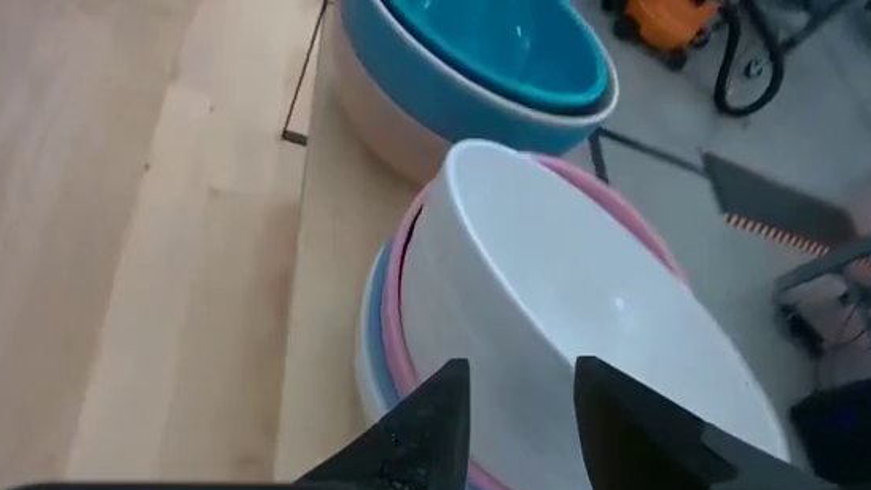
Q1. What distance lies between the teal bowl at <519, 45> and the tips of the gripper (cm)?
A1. around 27.7 cm

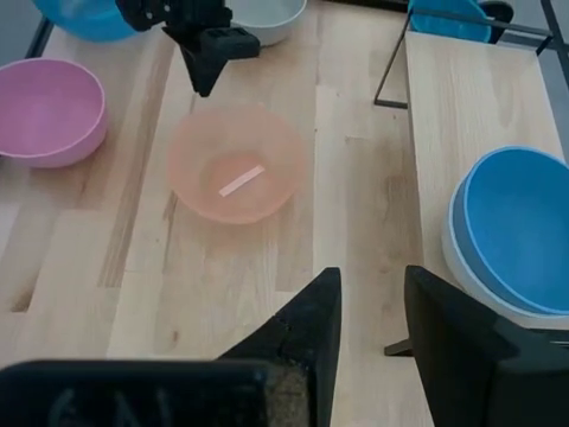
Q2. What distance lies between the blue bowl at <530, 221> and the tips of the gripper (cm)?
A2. around 33.0 cm

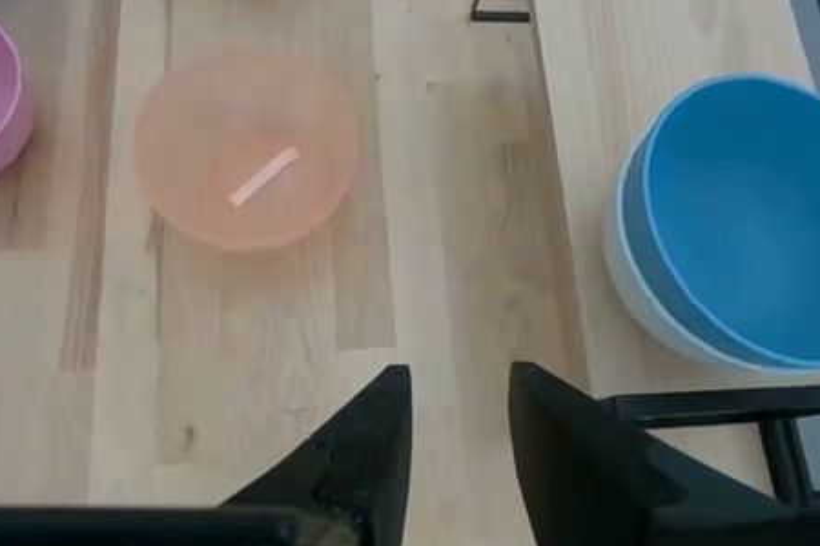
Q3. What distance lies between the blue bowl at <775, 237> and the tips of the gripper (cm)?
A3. around 30.5 cm

